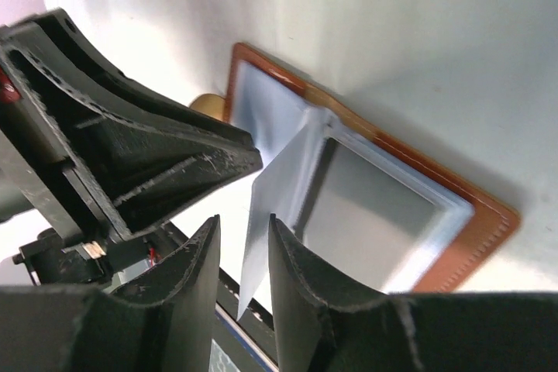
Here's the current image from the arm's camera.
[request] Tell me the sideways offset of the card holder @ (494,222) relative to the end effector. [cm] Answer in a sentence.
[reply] The lateral shift required before the jaws line up with the card holder is 8.6 centimeters to the right.
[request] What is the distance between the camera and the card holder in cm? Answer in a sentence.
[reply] Seen from the camera, the card holder lies at a depth of 11.3 centimeters.
